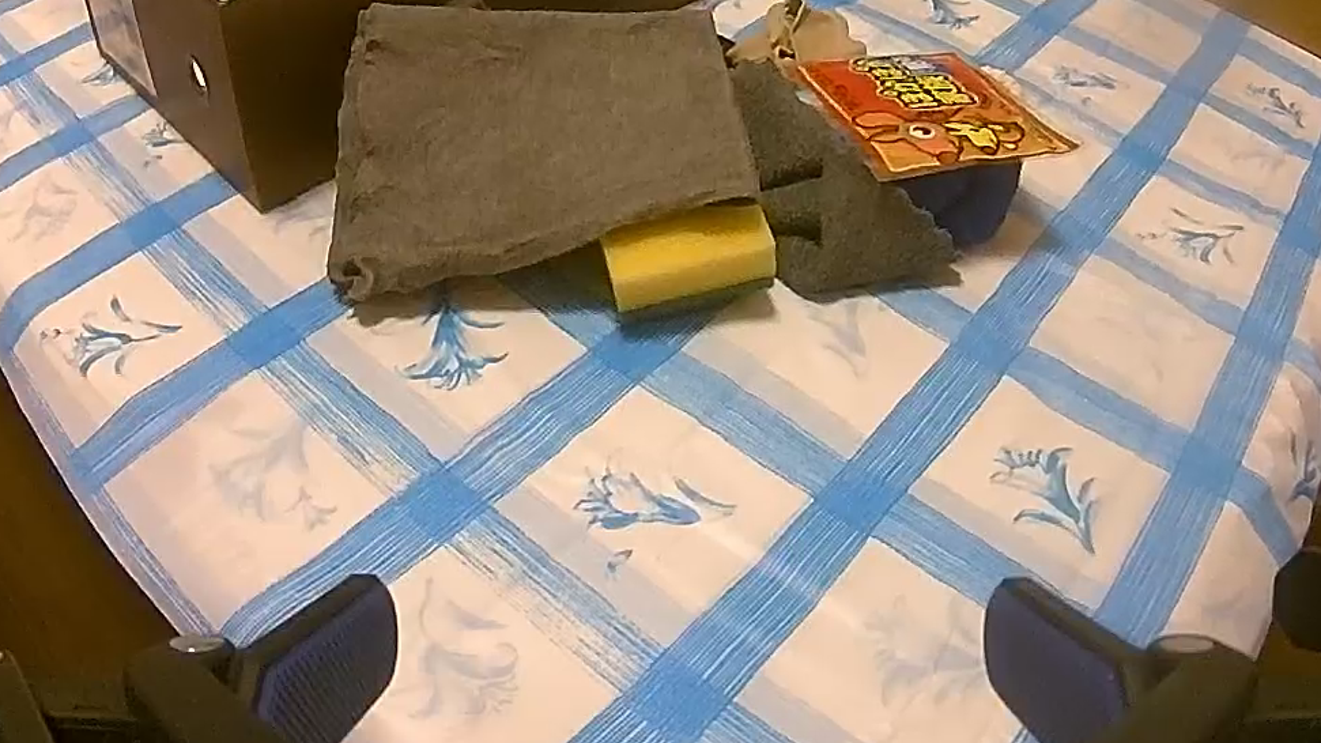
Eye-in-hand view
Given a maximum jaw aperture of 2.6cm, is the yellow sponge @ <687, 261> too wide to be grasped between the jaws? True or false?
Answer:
True
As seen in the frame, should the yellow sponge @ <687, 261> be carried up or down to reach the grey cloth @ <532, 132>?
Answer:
Up
